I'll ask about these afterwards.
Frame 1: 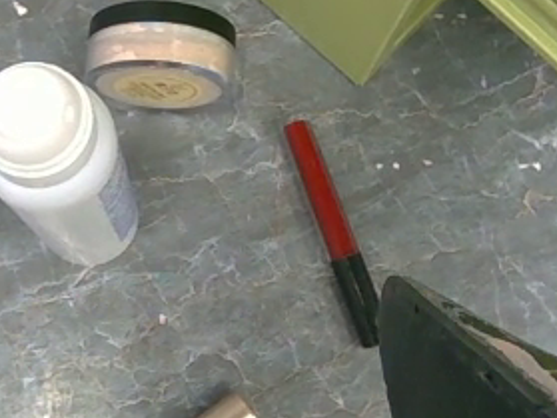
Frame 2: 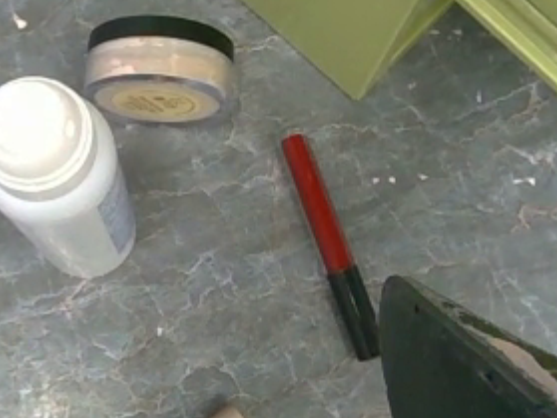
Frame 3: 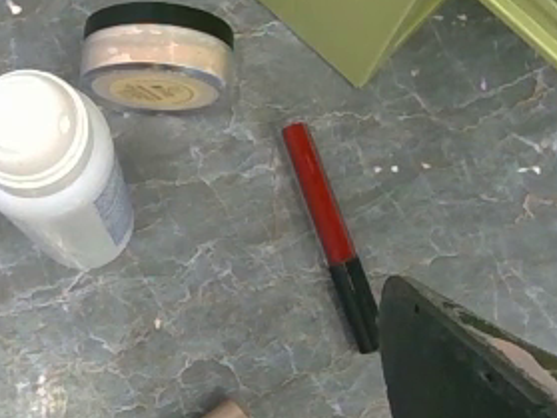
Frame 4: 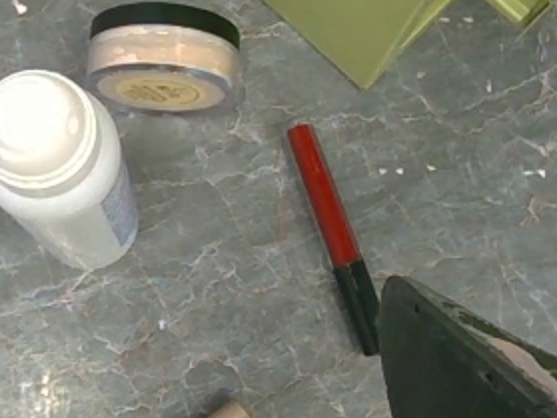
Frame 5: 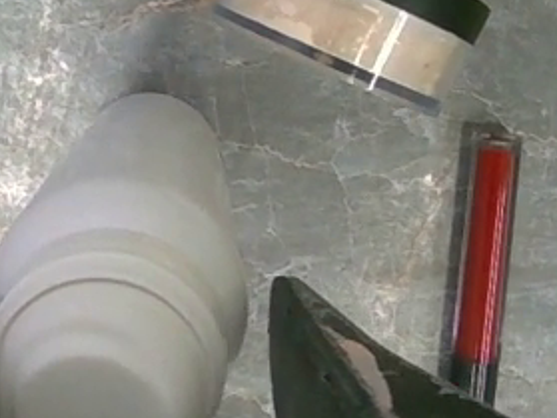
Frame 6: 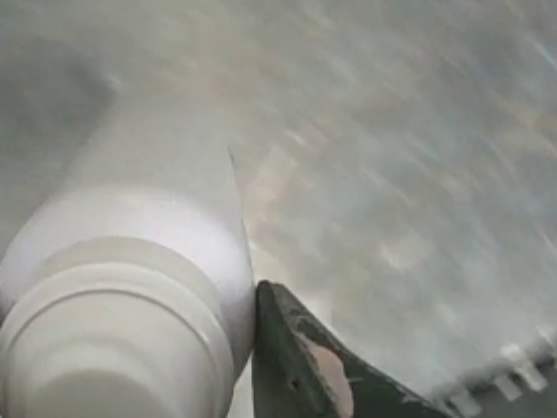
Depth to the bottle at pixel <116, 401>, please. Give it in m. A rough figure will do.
approx. 0.11m
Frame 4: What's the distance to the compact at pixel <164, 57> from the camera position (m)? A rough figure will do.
approx. 0.32m
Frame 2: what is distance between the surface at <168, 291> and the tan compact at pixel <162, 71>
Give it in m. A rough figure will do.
approx. 0.10m
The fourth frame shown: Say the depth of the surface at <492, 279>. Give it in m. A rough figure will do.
approx. 0.38m
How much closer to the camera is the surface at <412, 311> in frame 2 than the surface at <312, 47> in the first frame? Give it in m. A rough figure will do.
0.26m
